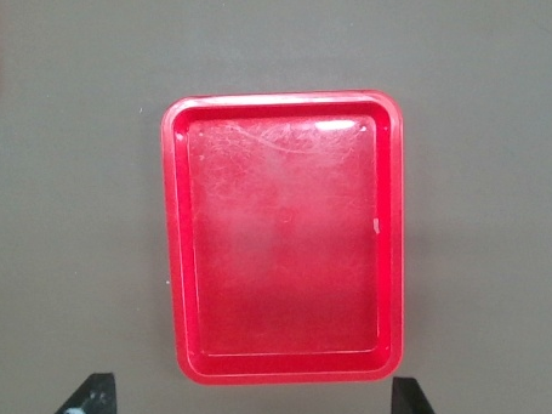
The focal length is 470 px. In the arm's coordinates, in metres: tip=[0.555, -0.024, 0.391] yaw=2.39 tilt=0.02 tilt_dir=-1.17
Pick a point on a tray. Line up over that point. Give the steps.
Tray: at (284, 239)
Spot straight below the gripper: (284, 230)
Offset right in the image ≈ 0.000 m
Offset up in the image ≈ -0.011 m
Image right, in the arm's axes = (cos(yaw), sin(yaw)) = (cos(2.39), sin(2.39)) = (-0.731, 0.683)
Image up, in the arm's axes = (-sin(yaw), cos(yaw)) = (-0.683, -0.731)
Move = offset right × image right + offset up × image up = 0.000 × (-0.731, 0.683) + (-0.011) × (-0.683, -0.731) = (0.008, 0.008) m
New position = tip + move = (0.555, -0.024) + (0.008, 0.008) = (0.563, -0.016) m
Length of the move = √(0.008² + 0.008²) = 0.011 m
Lined up to begin with (within 0.02 m)? 0.011 < 0.02, so yes
